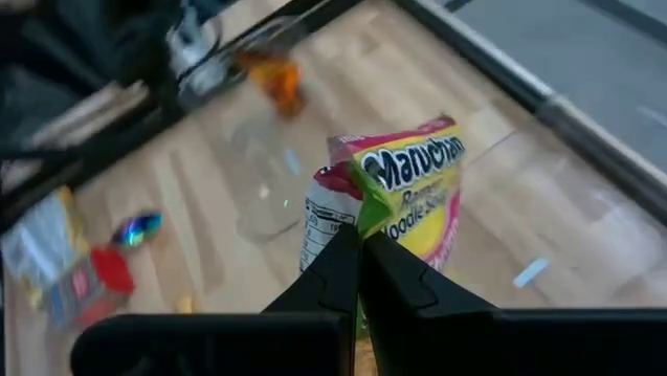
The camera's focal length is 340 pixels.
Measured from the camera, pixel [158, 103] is 21 inches away.
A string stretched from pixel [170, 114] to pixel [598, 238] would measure 23 inches.
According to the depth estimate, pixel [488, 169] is 15 inches from the camera.
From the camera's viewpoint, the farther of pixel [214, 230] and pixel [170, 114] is pixel [170, 114].
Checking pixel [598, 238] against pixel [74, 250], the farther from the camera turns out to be pixel [74, 250].
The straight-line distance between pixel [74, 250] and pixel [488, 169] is 21 inches.
